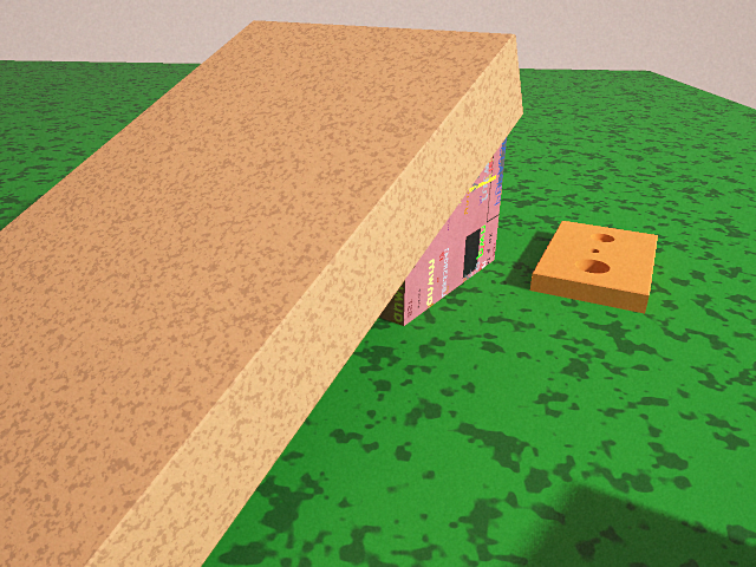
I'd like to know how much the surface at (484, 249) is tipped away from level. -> 90 degrees.
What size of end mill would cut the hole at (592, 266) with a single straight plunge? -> 0.6 inches.
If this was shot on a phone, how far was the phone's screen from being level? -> 64 degrees.
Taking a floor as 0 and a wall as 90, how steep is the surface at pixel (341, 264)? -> 90 degrees.
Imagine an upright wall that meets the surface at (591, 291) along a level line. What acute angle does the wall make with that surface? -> 1 degree.
